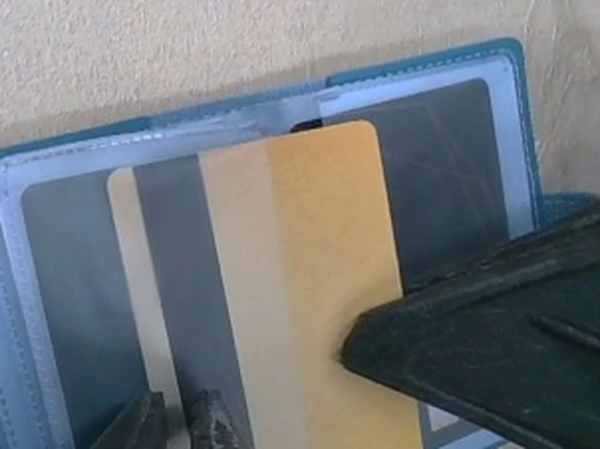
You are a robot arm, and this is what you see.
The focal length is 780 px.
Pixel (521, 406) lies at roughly sixteen centimetres from the camera.
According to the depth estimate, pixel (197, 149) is fifteen centimetres from the camera.
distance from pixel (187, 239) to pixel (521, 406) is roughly seven centimetres
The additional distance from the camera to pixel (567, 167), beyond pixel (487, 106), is four centimetres.
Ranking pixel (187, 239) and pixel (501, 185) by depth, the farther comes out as pixel (501, 185).
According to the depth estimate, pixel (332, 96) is seventeen centimetres from the camera.
